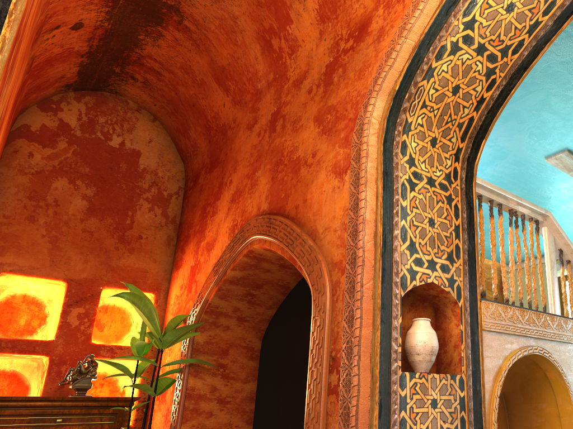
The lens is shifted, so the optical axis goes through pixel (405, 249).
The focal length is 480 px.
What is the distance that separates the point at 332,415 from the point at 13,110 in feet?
15.4

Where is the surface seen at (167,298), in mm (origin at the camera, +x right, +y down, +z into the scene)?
(-3145, 674, 6419)

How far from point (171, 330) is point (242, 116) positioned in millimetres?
2565

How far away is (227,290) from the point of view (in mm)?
5221

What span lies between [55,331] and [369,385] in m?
4.65

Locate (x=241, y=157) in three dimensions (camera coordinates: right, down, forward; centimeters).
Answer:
(-186, -104, 548)

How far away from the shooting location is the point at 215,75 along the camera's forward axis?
573 cm

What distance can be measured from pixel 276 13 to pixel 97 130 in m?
3.26

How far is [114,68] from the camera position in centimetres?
600

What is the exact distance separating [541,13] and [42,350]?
6144mm

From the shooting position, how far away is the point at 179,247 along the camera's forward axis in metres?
6.50

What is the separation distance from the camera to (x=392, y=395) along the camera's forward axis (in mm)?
3056

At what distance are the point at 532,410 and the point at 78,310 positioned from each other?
536cm

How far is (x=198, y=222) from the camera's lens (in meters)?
6.13

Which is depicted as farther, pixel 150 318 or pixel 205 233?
pixel 205 233

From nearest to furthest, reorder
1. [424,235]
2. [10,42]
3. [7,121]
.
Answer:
[10,42], [424,235], [7,121]

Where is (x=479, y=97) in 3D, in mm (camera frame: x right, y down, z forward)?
(634, -1266, 3986)

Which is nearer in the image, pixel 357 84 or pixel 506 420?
pixel 357 84

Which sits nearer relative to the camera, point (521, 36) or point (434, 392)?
point (434, 392)

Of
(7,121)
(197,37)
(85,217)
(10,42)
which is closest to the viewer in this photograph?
(10,42)

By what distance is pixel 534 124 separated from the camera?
233 inches

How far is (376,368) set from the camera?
302 centimetres

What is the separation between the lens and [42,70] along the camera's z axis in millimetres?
5214
